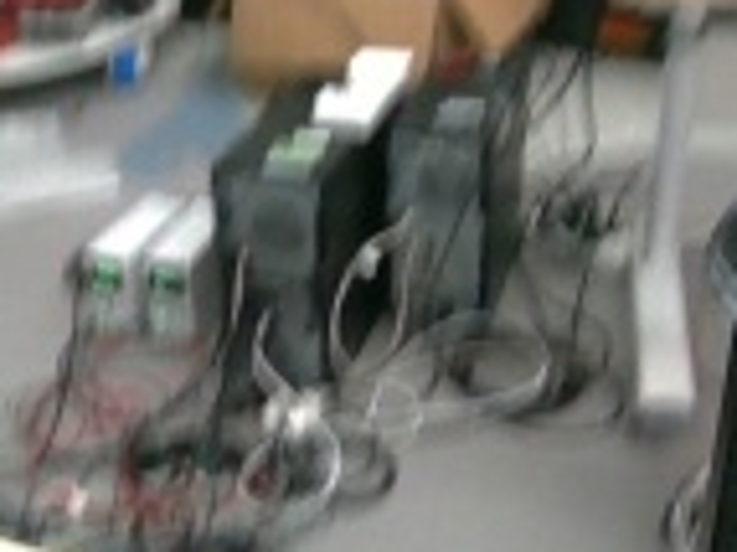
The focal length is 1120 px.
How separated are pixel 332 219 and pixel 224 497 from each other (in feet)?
1.377

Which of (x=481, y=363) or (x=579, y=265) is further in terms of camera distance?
(x=579, y=265)

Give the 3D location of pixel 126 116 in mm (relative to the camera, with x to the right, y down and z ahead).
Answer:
(-591, -392, 2699)

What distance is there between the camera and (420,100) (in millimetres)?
1767

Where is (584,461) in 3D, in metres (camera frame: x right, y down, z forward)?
(0.281, 0.251, 1.581)

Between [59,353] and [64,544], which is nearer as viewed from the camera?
[64,544]

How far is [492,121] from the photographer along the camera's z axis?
1.705 metres

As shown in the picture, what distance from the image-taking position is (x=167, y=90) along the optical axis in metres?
2.846

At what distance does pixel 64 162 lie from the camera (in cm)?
247.2

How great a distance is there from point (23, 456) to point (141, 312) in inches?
13.17

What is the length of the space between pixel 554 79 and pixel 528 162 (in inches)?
18.42

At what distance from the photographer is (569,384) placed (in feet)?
5.672

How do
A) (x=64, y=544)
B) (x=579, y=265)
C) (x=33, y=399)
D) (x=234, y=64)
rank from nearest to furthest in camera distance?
(x=64, y=544), (x=33, y=399), (x=579, y=265), (x=234, y=64)

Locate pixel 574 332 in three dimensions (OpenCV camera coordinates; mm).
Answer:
(310, 90, 1841)

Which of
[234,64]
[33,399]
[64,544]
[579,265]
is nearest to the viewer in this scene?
[64,544]

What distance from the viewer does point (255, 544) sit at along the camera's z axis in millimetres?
1390

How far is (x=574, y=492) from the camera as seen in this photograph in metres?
1.527

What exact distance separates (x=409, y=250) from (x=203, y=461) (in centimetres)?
46.3

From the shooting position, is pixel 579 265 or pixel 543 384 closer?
pixel 543 384

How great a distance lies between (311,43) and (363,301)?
102.8 centimetres

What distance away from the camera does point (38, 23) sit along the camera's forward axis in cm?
279.4

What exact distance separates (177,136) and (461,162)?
3.542ft

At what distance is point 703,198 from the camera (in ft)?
7.198
